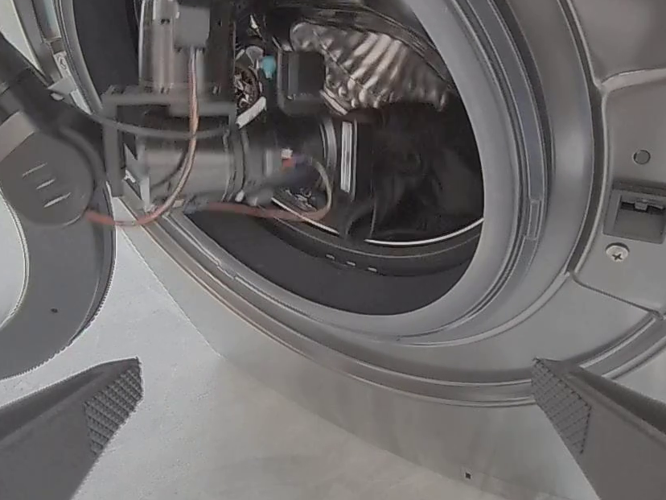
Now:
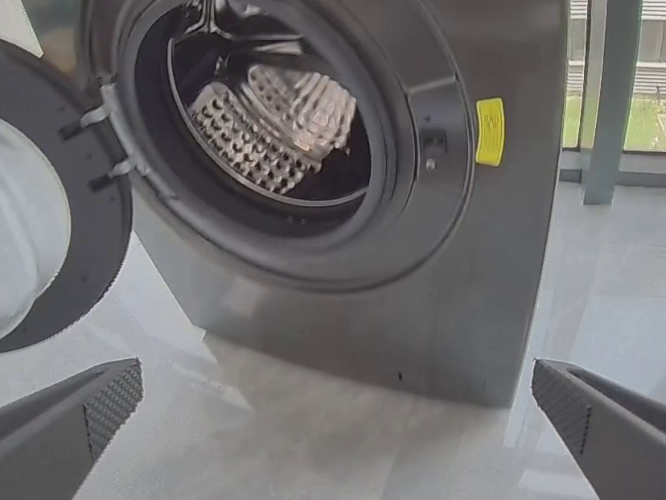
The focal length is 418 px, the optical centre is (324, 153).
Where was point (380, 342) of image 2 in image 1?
[447, 442]
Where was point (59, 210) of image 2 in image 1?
[10, 226]
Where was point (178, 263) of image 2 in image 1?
[183, 286]
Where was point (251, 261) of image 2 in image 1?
[274, 312]
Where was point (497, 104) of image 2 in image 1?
out of view
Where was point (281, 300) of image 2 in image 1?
[313, 366]
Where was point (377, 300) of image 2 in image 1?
[453, 409]
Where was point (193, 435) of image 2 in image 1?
[199, 489]
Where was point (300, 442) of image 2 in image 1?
out of view
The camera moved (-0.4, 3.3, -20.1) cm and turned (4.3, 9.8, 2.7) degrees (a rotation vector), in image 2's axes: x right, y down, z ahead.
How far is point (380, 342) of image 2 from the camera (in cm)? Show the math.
Same point in image 1: (447, 442)
Lens distortion: too large to triangulate
Estimated depth ≈ 52.1 cm
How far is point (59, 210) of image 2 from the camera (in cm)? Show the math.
Same point in image 1: (10, 226)
Lens distortion: too large to triangulate
Estimated depth ≈ 46.6 cm
